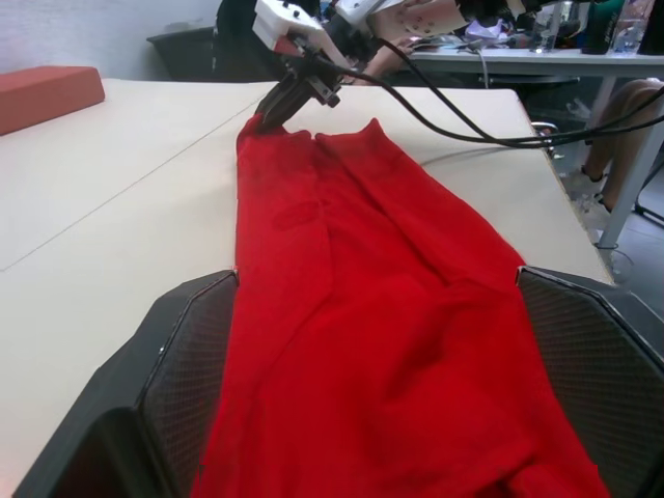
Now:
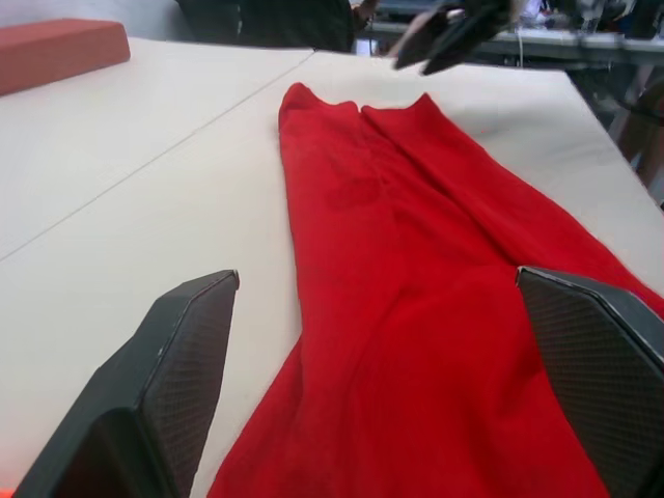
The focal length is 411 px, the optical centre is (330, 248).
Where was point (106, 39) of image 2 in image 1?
[81, 84]
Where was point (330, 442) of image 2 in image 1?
[239, 430]
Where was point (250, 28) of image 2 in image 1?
[223, 64]
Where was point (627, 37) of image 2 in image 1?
[582, 52]
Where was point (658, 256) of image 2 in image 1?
[566, 256]
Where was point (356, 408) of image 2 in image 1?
[266, 401]
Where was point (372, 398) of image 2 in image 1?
[282, 393]
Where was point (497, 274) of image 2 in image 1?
[413, 280]
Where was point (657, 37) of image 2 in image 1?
[611, 51]
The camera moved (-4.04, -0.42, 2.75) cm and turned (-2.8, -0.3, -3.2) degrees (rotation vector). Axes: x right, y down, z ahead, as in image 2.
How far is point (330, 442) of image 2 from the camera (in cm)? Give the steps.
Match in image 1: (239, 430)
Lens distortion: small
Without the rotation = (239, 430) rotated by (2.8, 0.3, 3.2) degrees = (234, 401)
Parallax in x = 234 - 330 = -96 px
Pixels from centre = 234 - 330 = -96 px
Depth = (focal length · move right - pixels from centre · move ahead) / parallax = (411 · (-4.04) - (-96) · 2.75) / (-96) = (-1660.44 - (-264)) / (-96) = -1396.44 / (-96) = 14.5 cm
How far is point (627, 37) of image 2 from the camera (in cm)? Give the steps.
Match in image 1: (582, 52)
Lens distortion: small
Without the rotation = (582, 52) rotated by (2.8, 0.3, 3.2) degrees = (603, 41)
Parallax in x = 603 - 627 = -24 px
Pixels from centre = 603 - 330 = 273 px
Depth = (focal length · move right - pixels from centre · move ahead) / parallax = (411 · (-4.04) - 273 · 2.75) / (-24) = (-1660.44 - 750.75) / (-24) = -2411.19 / (-24) = 100.5 cm
